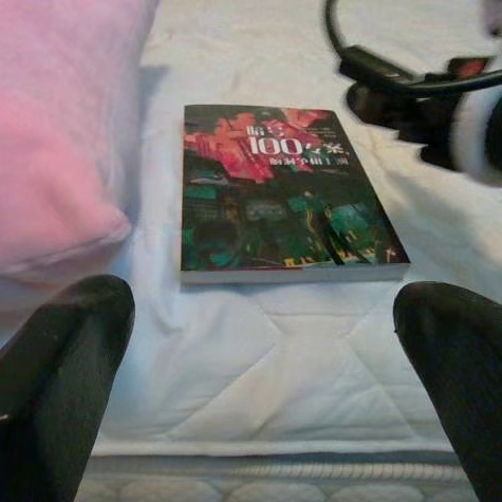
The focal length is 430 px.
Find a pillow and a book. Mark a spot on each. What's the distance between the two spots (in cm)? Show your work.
Pillow: at (15, 99), depth: about 16.8 cm
Book: at (283, 206), depth: about 30.3 cm
Difference across the image: about 12.3 cm
Depth difference = 30.3 - 16.8 = 13.5 cm
Straight-line distance = sqrt(difference across the image^2 + depth difference^2) = sqrt(12.3^2 + 13.5^2) = 18.3 cm
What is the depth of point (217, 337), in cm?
25.2
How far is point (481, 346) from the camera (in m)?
0.072
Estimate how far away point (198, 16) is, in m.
0.601
